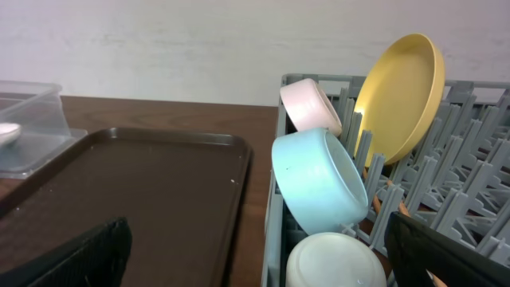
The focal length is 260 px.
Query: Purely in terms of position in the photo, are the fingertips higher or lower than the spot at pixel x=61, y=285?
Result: The fingertips are higher in the photo.
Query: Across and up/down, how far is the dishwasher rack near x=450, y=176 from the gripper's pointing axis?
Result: The gripper should go 0.273 meters to the right and 0.120 meters down.
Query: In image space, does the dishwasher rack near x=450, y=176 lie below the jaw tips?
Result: No.
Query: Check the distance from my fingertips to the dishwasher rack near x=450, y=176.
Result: I'd put it at 0.379 meters.
